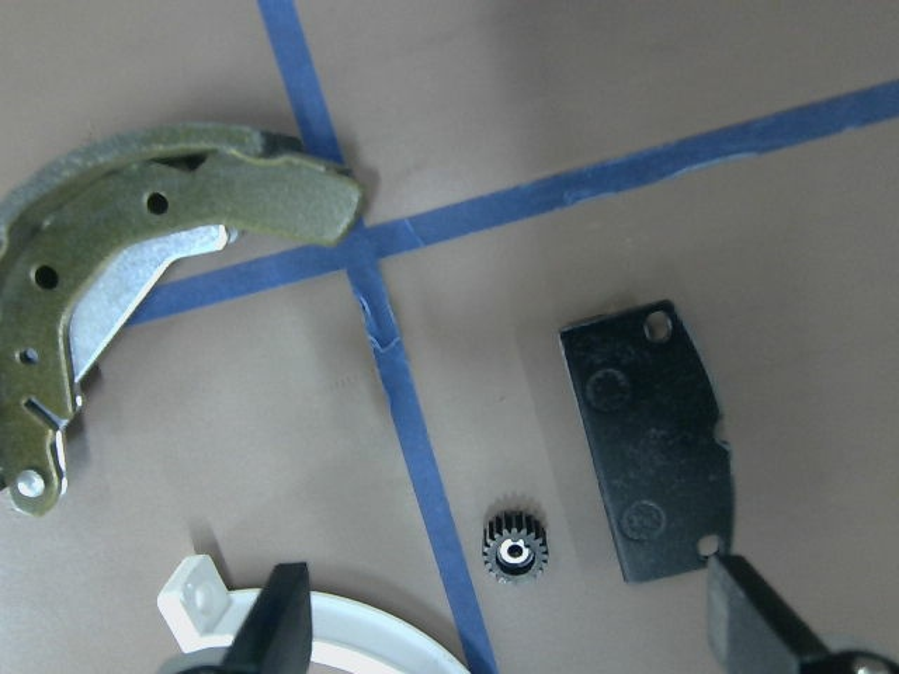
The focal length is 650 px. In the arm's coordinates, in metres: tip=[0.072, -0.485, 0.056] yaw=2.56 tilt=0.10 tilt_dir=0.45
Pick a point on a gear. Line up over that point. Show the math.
Gear: pixel (516, 551)
Where the gripper would land: (500, 475)
Offset right in the picture: about 0.005 m
Offset up in the picture: about -0.024 m
Picture right, in the arm's axes = (cos(yaw), sin(yaw)) = (cos(2.56), sin(2.56)) = (-0.836, 0.549)
Picture up, in the arm's axes = (-sin(yaw), cos(yaw)) = (-0.549, -0.836)
Move = offset right * picture right + offset up * picture up = 0.005 * (-0.836, 0.549) + (-0.024) * (-0.549, -0.836) = (0.009, 0.023) m
New position = tip + move = (0.072, -0.485) + (0.009, 0.023) = (0.081, -0.462) m
Length of the move = sqrt(0.009^2 + 0.023^2) = 0.025 m
Lined up to begin with (within 0.02 m)? 0.025 >= 0.02, so no
